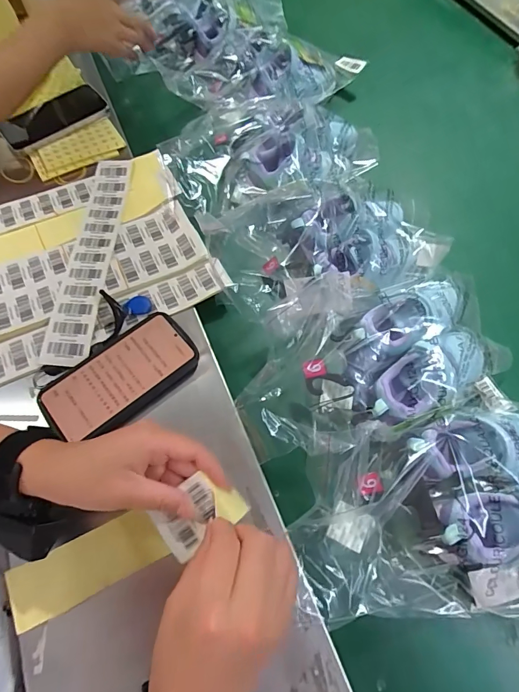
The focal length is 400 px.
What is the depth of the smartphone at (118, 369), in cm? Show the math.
Edges: (51, 429), (188, 335)
Actual span across the view ~ 17.9 cm
Apparent span = sqrt((188 - 51)**2 + (429 - 335)**2) = 166 px
Depth = focal length * actual span / apparent span = 400 * 17.9 / 166 = 43.1 cm
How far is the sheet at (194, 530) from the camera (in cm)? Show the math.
Edges: (166, 546), (237, 491)
Actual span across the view ~ 7.2 cm
Apparent span = sqrt((237 - 166)**2 + (546 - 491)**2) = 90 px
Depth = focal length * actual span / apparent span = 400 * 7.2 / 90 = 32.0 cm
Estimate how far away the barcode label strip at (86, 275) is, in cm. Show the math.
Edges: (117, 160), (60, 367)
Actual span across the view ~ 27.3 cm
Apparent span = sqrt((117 - 60)**2 + (367 - 160)**2) = 215 px
Depth = focal length * actual span / apparent span = 400 * 27.3 / 215 = 50.8 cm
